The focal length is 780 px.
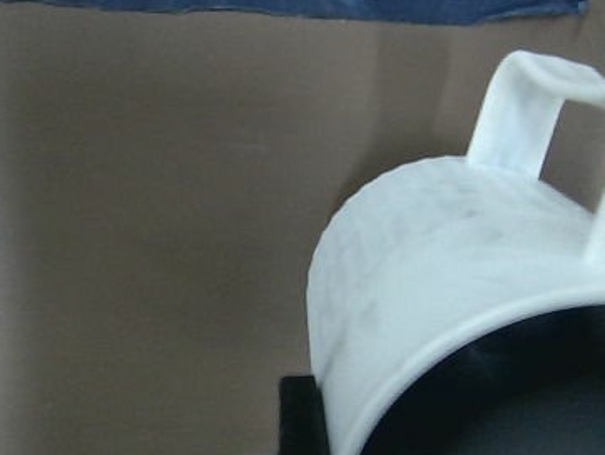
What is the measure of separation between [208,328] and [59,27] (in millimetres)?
96

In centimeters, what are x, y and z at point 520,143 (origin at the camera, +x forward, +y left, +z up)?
(20.3, -5.6, 2.2)

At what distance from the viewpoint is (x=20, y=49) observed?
20.4cm

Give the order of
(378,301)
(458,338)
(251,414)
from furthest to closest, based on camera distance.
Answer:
(251,414) → (378,301) → (458,338)

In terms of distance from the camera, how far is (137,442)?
0.244 metres

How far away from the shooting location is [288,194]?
0.725 feet

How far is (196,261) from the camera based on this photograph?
0.226m

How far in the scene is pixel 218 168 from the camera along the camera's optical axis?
0.714 ft

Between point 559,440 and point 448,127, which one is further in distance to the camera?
point 448,127

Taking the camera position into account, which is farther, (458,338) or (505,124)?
(505,124)

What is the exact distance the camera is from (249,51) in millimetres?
208

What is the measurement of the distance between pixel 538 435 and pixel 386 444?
0.123 ft

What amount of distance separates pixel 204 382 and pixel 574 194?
0.121 meters

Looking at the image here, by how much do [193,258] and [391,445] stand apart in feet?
0.244

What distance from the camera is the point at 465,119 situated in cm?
21.7

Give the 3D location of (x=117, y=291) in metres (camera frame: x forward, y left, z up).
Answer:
(0.228, 0.054, -0.019)

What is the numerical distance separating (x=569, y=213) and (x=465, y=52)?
6.0cm

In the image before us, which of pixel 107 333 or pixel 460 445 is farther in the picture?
pixel 107 333

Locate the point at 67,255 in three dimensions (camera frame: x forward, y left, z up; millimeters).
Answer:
(224, 68, -8)

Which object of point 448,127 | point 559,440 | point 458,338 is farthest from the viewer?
point 448,127

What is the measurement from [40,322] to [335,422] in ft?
0.421

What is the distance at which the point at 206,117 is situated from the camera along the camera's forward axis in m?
0.213

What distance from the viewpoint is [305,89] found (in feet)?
0.695
